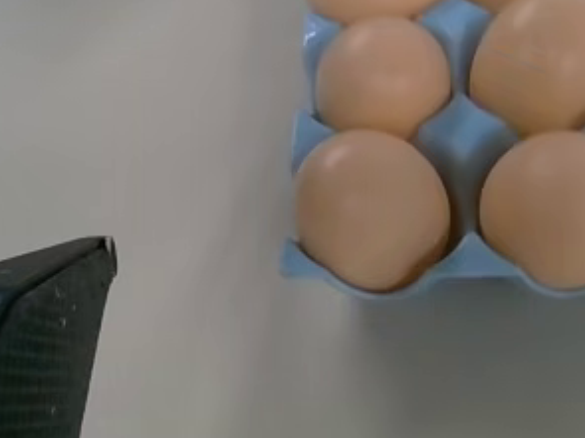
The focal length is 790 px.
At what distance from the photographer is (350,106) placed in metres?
0.226

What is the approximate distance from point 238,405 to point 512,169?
9.4 cm

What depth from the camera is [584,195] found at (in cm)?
19.1

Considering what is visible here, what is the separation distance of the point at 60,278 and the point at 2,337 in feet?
0.055

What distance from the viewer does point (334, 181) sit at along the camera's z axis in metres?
0.201

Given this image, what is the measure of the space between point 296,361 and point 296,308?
0.057 feet

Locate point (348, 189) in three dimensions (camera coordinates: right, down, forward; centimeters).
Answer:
(1.4, -0.8, 19.9)

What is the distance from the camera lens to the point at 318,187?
0.203m

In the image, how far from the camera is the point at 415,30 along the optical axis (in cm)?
22.9

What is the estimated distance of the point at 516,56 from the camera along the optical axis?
224mm

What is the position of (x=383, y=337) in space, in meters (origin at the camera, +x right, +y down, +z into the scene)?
(0.025, 0.032, 0.213)

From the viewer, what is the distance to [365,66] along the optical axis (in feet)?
0.740

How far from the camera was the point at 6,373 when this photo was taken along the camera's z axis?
0.234 ft

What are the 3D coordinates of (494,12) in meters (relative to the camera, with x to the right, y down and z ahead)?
(0.067, -0.069, 0.255)

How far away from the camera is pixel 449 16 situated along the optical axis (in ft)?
0.805

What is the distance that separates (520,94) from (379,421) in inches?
4.02
